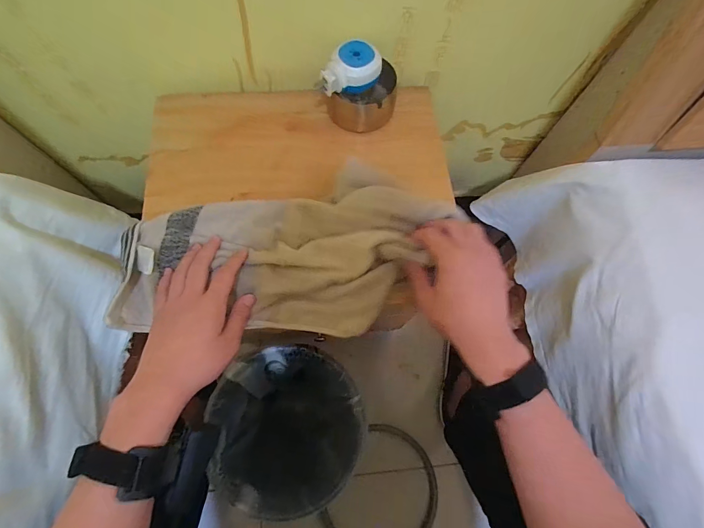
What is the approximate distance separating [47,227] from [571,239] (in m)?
0.748

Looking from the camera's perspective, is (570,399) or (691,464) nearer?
(691,464)

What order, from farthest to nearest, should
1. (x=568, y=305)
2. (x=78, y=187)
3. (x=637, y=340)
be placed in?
(x=78, y=187) > (x=568, y=305) > (x=637, y=340)

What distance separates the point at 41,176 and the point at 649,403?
975mm

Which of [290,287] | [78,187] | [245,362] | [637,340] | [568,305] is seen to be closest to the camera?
[290,287]

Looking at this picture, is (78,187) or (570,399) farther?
(78,187)

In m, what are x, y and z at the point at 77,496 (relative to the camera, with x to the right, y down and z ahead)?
(-0.207, 0.175, 0.258)

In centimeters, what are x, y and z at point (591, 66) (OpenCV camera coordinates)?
(36.5, -30.2, 52.5)

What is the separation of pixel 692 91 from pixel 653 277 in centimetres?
23.2

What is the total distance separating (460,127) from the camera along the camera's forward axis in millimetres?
626

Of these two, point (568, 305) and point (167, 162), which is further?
point (568, 305)

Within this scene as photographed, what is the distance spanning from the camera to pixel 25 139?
22.40 inches

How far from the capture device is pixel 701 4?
13.61 inches

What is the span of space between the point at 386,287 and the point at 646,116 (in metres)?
0.412

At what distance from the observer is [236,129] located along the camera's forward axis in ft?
1.589

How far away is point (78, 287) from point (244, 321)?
30.1cm

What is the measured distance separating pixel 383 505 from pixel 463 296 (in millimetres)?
632

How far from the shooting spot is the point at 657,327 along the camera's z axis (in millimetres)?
418

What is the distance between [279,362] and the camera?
1.891 ft

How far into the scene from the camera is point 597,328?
465mm

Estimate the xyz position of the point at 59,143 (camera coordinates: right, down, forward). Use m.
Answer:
(-0.508, -0.209, 0.595)

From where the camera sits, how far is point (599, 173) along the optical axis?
1.550ft

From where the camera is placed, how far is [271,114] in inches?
19.59
